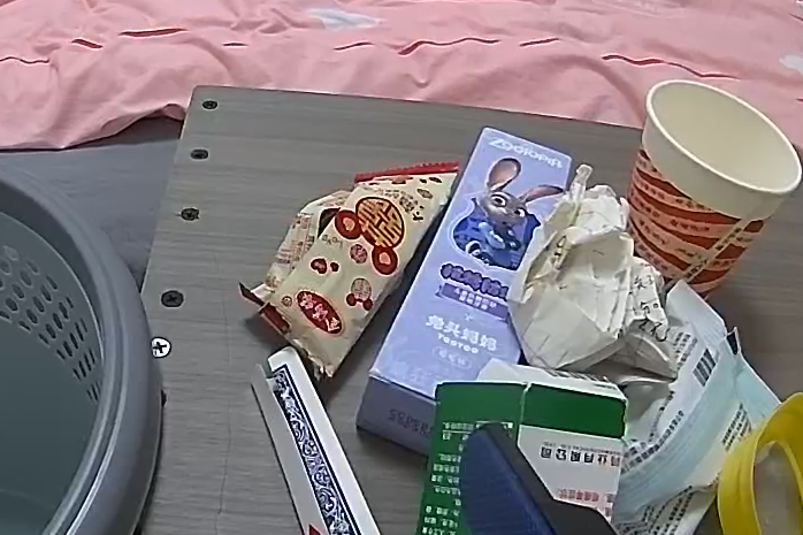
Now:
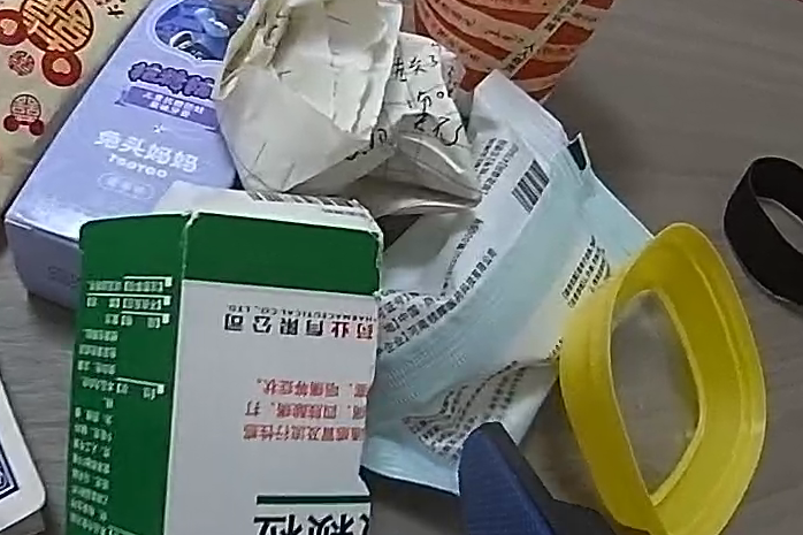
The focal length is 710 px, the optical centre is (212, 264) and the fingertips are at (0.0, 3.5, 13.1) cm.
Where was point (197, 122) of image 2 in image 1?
[493, 314]
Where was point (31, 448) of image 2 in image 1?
out of view
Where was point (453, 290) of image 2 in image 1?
[657, 438]
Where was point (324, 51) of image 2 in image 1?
[590, 275]
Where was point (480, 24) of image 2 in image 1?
[672, 244]
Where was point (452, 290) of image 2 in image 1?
[657, 438]
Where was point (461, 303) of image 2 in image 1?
[662, 447]
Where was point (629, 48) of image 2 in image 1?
[769, 248]
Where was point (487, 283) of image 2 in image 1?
[678, 434]
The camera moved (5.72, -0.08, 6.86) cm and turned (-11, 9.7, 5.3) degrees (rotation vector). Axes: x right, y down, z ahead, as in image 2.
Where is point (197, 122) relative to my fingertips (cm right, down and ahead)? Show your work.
In image 1: (493, 314)
Lens distortion: too large to triangulate
Depth by eye ≈ 16.6 cm
Right of the camera = (x - centre x) × depth / focal length = (197 - 212) × 16.6 / 710 = -0.4 cm
Down from the camera = (y - centre y) × depth / focal length = (122 - 264) × 16.6 / 710 = -3.3 cm
From the fingertips = (right, down, depth) - fingertips = (-0.4, -3.3, 16.6) - (0.0, 3.5, 13.1) = (-0.4, -6.8, 3.5) cm
If I closed now, would that point be between the fingertips? no
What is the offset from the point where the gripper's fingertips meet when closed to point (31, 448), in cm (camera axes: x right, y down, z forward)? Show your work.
In image 1: out of view, so can't triangulate
Depth by eye ≈ 15.3 cm
Right of the camera ≈ -4.1 cm
Down from the camera ≈ 4.2 cm
From the fingertips = (right, down, depth) - fingertips = (-4.1, 4.2, 15.3) - (0.0, 3.5, 13.1) = (-4.1, 0.7, 2.2) cm
If I closed now, would that point be between the fingertips? no
